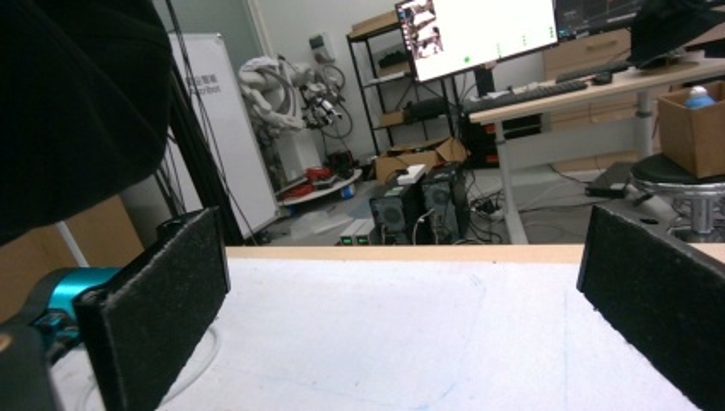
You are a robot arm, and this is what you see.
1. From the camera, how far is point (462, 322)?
32.7 centimeters.
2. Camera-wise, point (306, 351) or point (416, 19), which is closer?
Point (306, 351).
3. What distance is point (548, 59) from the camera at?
215.0 centimeters.
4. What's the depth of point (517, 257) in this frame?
40.6 centimeters.
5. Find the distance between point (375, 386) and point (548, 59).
236.5 centimeters.
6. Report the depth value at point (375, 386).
28.6 centimeters.
